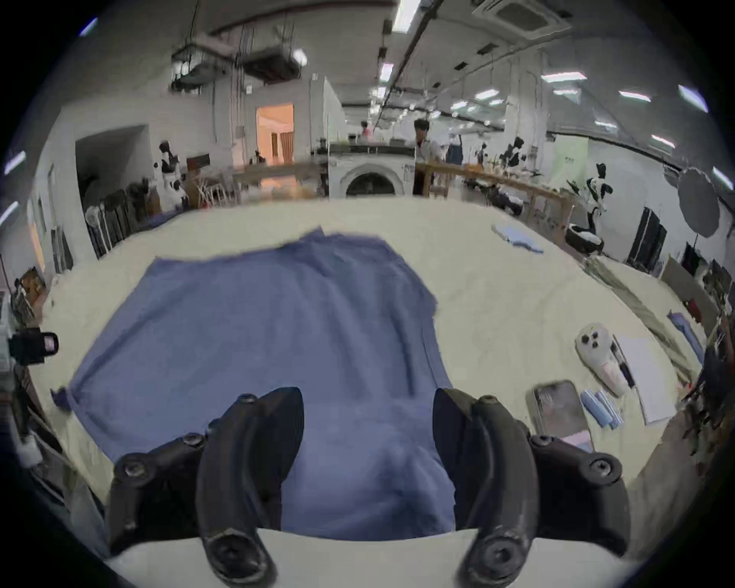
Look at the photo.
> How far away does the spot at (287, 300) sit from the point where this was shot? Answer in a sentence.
The distance between the lens and the spot at (287, 300) is 34 centimeters.
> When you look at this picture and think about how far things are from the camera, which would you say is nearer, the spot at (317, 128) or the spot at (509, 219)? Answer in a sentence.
For the spot at (317, 128) versus the spot at (509, 219), closer to the camera is the spot at (509, 219).
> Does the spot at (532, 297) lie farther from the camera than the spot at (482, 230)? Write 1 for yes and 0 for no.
0
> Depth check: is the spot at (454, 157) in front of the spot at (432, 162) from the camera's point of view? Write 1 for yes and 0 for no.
0
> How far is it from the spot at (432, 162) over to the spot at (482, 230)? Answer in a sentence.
Taking depth into account, the spot at (432, 162) and the spot at (482, 230) are 101 centimeters apart.
